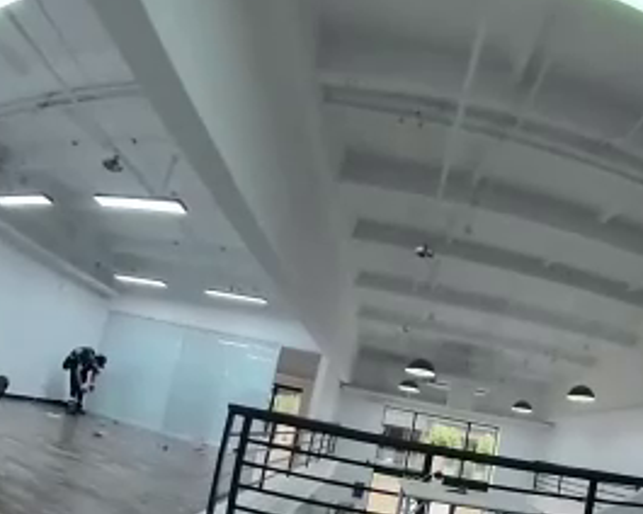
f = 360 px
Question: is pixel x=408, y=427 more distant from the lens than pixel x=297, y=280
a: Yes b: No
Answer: a

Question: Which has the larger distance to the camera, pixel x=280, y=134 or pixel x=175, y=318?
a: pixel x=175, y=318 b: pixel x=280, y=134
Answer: a

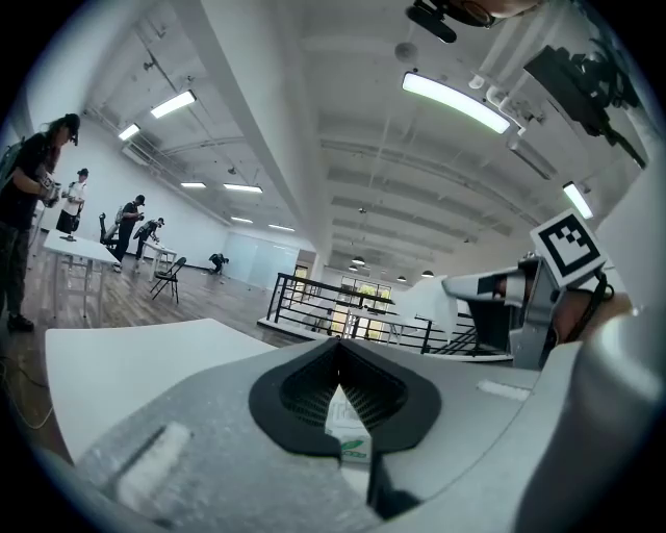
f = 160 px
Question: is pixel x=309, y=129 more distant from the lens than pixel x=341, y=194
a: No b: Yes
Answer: a

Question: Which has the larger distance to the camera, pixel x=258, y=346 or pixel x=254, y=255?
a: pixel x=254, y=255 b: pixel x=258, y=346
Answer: a

